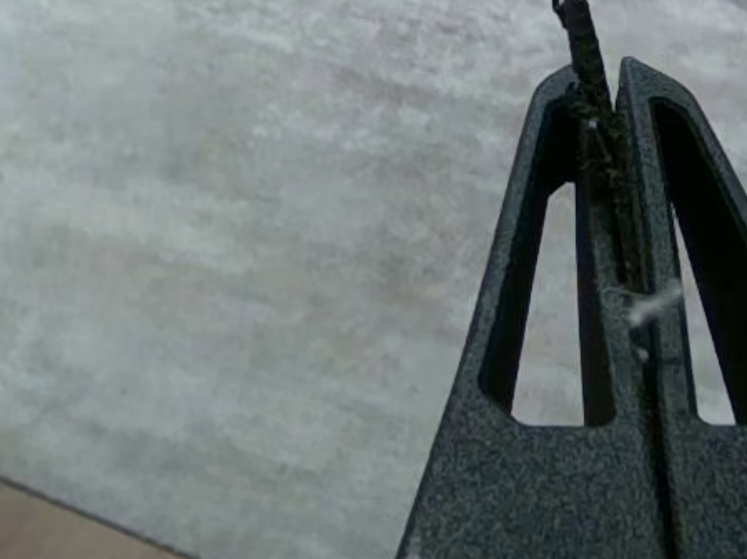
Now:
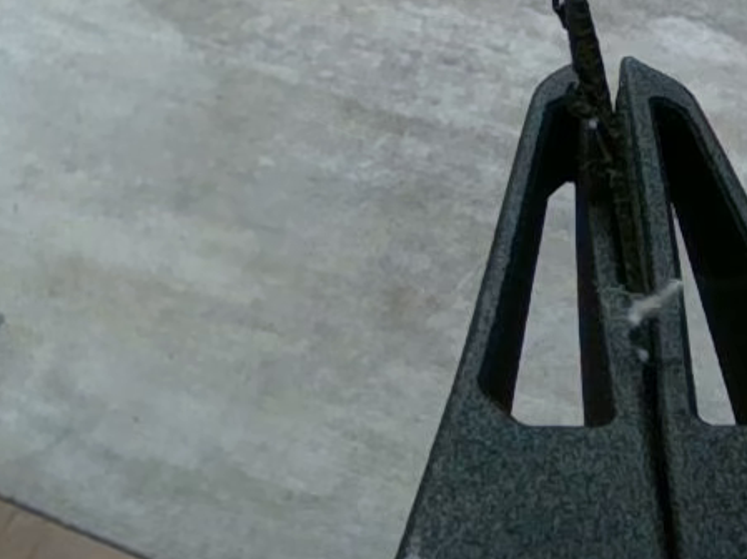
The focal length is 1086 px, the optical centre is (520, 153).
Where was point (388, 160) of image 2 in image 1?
[385, 129]
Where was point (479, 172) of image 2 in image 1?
[478, 141]
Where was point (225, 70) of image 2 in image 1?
[218, 39]
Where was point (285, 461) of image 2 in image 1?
[278, 434]
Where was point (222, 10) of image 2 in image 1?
out of view
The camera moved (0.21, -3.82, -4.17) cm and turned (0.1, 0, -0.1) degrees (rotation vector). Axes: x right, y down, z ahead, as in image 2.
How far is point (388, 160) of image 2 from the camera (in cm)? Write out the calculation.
Match in image 1: (385, 129)
Lens distortion: small
With the camera's turn undone = (385, 129) rotated by (-0.1, 0, 0.1) degrees = (385, 131)
Shift in y = 131 - 160 = -29 px
Pixels from centre = 131 - 153 = -22 px
Depth = (focal length · move down - pixels from centre · move ahead) / shift = (1086 · (-3.82) - (-22) · (-4.17)) / (-29) = (-4148.52 - 91.74) / (-29) = -4240.26 / (-29) = 146.2 cm
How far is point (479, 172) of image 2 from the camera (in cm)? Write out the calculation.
Match in image 1: (478, 141)
Lens distortion: small
With the camera's turn undone = (478, 141) rotated by (-0.1, 0, 0.1) degrees = (478, 143)
Shift in y = 143 - 172 = -29 px
Pixels from centre = 143 - 153 = -10 px
Depth = (focal length · move down - pixels from centre · move ahead) / shift = (1086 · (-3.82) - (-10) · (-4.17)) / (-29) = (-4148.52 - 41.7) / (-29) = -4190.22 / (-29) = 144.5 cm
